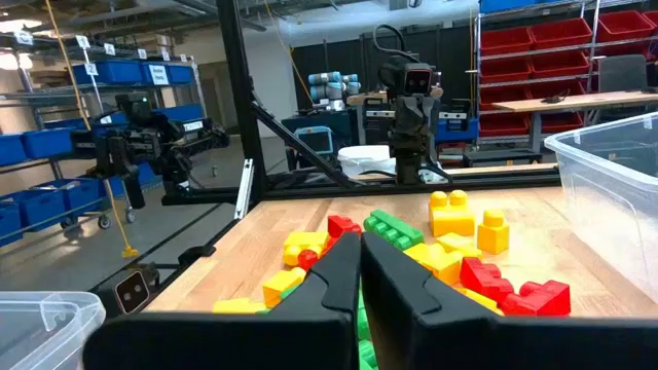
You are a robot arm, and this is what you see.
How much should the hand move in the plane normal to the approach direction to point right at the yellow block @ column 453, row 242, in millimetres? It's 161 mm right and 178 mm down in the gripper's frame.
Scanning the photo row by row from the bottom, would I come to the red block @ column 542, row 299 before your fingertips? Yes.
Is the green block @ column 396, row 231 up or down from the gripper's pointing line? In the tool frame, the vertical direction toward the green block @ column 396, row 231 is down.
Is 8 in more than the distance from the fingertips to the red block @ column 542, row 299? no
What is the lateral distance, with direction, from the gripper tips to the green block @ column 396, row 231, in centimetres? Around 9.0 cm right.
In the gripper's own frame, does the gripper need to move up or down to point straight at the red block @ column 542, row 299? For pointing at the red block @ column 542, row 299, the required vertical shift in the tool frame is down.
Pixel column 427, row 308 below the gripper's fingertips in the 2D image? Yes.
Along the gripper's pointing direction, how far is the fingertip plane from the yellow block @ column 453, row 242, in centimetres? Close to 30.8 cm.
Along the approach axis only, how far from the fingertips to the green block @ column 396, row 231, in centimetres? Roughly 35.7 cm.
